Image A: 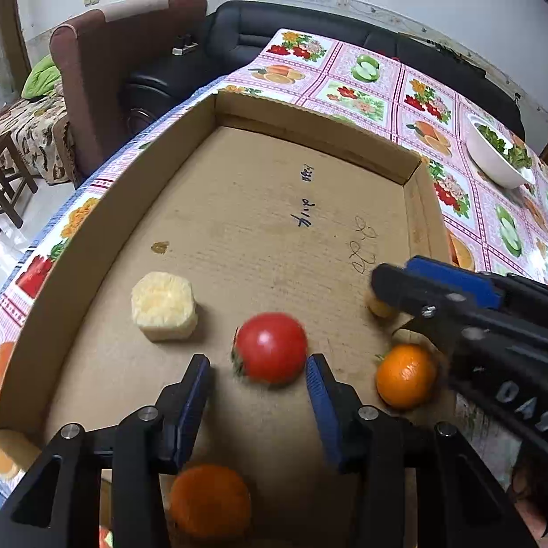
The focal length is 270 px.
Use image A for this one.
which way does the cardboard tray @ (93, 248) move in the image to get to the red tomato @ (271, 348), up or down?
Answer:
down
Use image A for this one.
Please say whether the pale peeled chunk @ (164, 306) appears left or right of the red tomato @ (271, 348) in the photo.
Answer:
left
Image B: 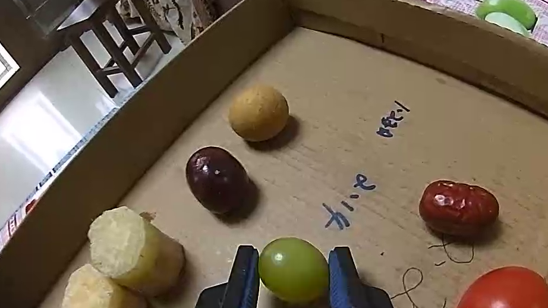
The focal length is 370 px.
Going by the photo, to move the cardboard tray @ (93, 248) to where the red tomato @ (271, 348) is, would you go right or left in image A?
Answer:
right
